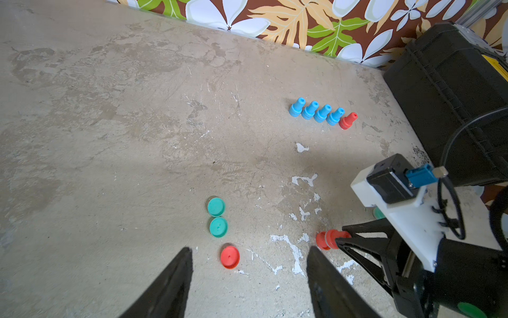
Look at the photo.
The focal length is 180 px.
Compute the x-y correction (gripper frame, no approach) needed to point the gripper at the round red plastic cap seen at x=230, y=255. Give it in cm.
Left 2.9 centimeters, down 13.8 centimeters

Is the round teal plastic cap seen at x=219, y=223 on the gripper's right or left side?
Left

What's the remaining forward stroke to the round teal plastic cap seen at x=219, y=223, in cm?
12.9 centimeters

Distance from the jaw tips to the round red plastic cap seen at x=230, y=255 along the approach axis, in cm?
10.0 centimeters

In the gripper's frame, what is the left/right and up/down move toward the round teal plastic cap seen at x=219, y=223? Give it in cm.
Left 4.6 centimeters, down 11.1 centimeters

